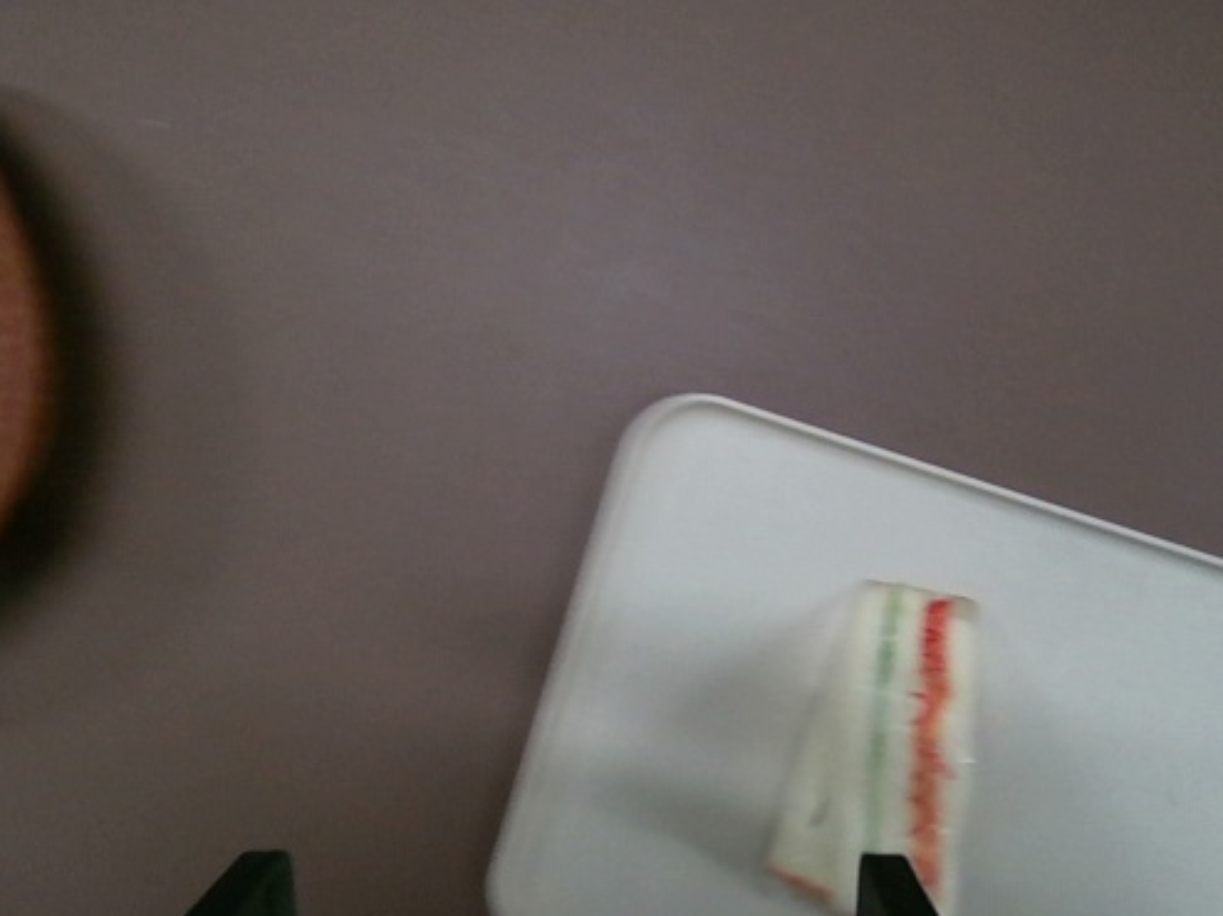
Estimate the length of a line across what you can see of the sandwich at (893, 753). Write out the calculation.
Real size ≈ 7.6 cm
Opposite edges: (798, 741), (970, 764)
Size in pixels = √((970 − 798)² + (764 − 741)²) = 174 px
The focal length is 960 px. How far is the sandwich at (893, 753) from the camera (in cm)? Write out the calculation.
Distance from the camera = focal length × real size / size in pixels = 960 × 7.6 / 174 = 41.9 cm
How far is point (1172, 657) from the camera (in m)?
0.415
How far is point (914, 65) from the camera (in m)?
0.398
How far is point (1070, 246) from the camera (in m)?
0.402
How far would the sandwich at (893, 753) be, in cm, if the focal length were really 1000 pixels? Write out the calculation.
Distance from the camera = focal length × real size / size in pixels = 1000 × 7.6 / 174 = 43.7 cm
